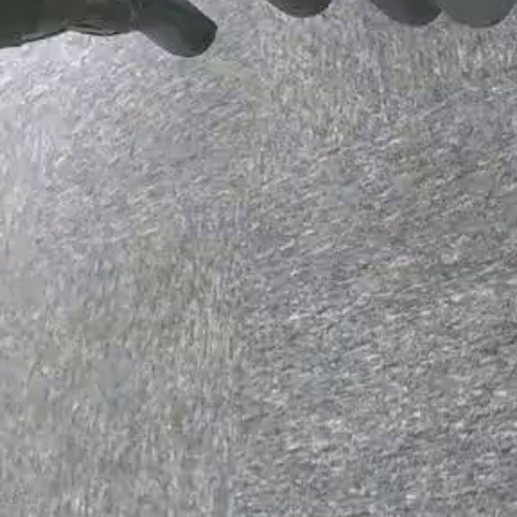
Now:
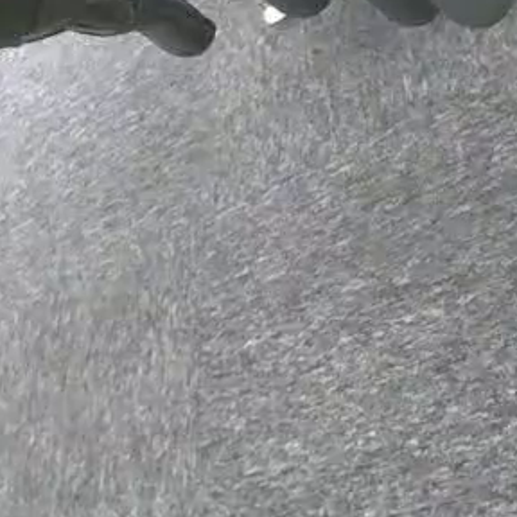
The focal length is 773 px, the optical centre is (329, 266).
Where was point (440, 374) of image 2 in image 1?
[488, 356]
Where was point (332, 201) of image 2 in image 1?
[381, 175]
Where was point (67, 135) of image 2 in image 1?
[114, 101]
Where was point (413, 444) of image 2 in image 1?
[459, 427]
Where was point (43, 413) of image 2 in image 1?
[87, 380]
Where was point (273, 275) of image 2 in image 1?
[319, 249]
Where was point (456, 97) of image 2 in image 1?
[513, 70]
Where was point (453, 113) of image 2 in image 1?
[509, 86]
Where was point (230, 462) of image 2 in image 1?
[271, 436]
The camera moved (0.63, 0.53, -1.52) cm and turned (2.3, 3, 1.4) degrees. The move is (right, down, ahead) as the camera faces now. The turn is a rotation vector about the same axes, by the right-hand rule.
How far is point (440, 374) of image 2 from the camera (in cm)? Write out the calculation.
In image 1: (488, 356)
Lens distortion: small
Corrected for the turn = (488, 356) rotated by (-2.3, -3, -1.4) degrees = (449, 383)
Shift in x = 449 - 440 = 9 px, too small to triangulate
Depth by eye ≈ 62.6 cm
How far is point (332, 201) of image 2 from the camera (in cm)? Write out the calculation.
In image 1: (381, 175)
Lens distortion: small
Corrected for the turn = (381, 175) rotated by (-2.3, -3, -1.4) degrees = (338, 206)
Shift in x = 338 - 332 = 6 px, too small to triangulate
Depth by eye ≈ 77.1 cm
